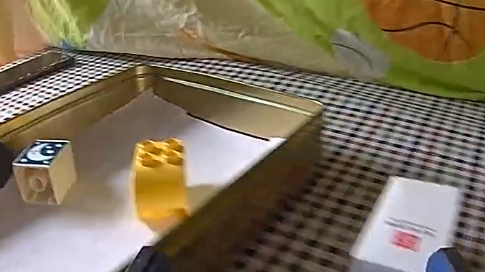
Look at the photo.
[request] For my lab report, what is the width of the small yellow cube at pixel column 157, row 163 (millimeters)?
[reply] 32 millimeters
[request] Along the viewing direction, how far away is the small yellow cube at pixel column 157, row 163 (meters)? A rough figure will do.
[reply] 0.25 meters
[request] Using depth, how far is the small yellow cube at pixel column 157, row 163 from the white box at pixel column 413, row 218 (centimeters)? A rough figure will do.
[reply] 15 centimeters
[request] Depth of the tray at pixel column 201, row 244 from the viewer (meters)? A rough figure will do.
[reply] 0.21 meters
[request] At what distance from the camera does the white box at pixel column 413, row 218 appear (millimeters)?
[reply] 209 millimeters
